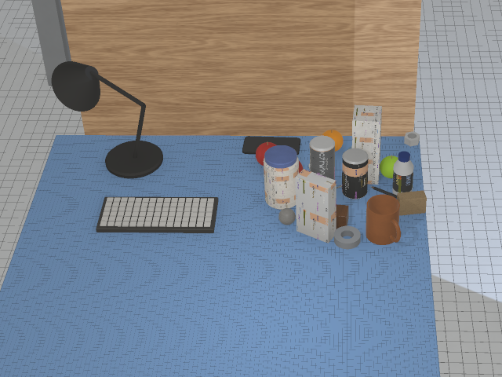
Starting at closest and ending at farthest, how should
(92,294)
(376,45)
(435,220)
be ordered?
(92,294)
(376,45)
(435,220)

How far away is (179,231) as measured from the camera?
2.677 meters

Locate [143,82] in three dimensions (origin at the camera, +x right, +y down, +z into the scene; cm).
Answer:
(-33.1, -32.9, 328.1)

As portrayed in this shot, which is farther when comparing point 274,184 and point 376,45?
point 376,45

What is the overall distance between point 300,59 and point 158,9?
1.473 ft

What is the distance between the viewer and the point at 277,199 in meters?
2.710

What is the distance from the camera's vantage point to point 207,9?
3.103m

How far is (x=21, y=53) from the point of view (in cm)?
471.2

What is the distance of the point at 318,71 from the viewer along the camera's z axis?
3211 millimetres

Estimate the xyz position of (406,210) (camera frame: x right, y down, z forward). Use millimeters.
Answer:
(395, 57, 2685)

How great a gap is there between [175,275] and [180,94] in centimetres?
89.3

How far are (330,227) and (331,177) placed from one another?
0.224 meters

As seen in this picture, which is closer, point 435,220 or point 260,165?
point 260,165

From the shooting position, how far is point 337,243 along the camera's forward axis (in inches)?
102.76

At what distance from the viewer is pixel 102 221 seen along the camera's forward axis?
270.5cm

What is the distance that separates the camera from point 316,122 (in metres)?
3.332

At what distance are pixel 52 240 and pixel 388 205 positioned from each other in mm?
851
